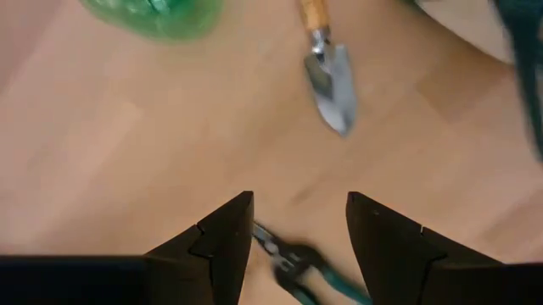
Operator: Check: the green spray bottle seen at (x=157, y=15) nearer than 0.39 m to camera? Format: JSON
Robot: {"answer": true}
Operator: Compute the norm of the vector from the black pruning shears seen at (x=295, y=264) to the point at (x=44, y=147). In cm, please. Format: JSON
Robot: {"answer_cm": 24.2}
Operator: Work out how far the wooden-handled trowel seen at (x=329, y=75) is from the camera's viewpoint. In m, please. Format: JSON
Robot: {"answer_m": 0.210}
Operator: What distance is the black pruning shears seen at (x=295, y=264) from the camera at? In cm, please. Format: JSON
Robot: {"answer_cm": 25.1}
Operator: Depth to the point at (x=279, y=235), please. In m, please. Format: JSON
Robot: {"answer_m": 0.247}
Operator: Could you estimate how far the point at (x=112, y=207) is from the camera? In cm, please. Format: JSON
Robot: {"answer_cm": 24.4}
